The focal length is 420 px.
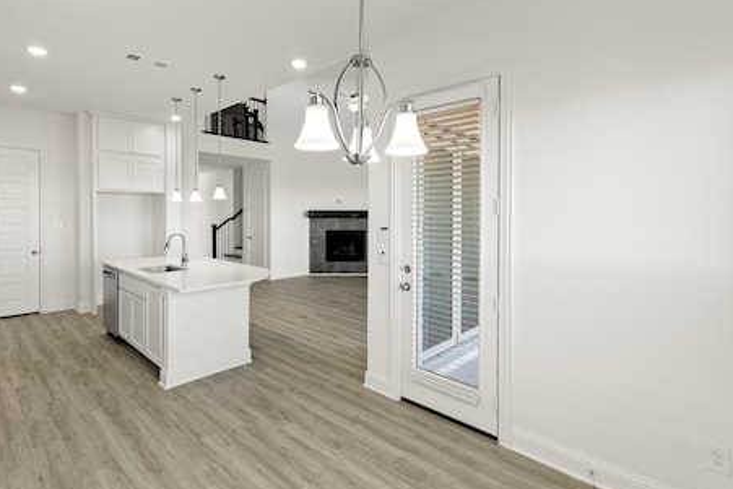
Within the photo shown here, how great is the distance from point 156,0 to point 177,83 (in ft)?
6.42

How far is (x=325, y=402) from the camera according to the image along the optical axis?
10.8 ft

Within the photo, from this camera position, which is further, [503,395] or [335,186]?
[335,186]

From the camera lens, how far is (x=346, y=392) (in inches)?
136

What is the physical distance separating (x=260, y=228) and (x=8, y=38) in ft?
19.6

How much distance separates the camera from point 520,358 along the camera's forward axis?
8.60ft

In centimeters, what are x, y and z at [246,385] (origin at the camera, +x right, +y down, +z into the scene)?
(-102, 118, 356)

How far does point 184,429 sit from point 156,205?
4.81 meters

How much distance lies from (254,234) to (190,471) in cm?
722

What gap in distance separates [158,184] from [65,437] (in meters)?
4.50

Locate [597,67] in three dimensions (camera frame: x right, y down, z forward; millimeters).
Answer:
(1237, -959, 2221)

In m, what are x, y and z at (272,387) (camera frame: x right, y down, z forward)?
(-0.80, 1.19, 3.54)

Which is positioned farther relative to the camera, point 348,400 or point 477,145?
point 348,400

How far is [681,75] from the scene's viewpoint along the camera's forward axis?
197 centimetres

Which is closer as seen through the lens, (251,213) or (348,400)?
(348,400)

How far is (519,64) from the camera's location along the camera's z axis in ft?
8.25

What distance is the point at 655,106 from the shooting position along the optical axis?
6.75 feet

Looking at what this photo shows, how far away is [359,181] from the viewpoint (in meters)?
10.0

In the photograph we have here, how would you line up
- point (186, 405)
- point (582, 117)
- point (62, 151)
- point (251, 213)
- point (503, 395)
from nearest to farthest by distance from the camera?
point (582, 117), point (503, 395), point (186, 405), point (62, 151), point (251, 213)

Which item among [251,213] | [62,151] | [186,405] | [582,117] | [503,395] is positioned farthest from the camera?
[251,213]

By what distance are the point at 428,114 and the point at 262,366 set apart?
274 centimetres

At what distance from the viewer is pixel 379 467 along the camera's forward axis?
97.9 inches

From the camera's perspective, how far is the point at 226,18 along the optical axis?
3.00m
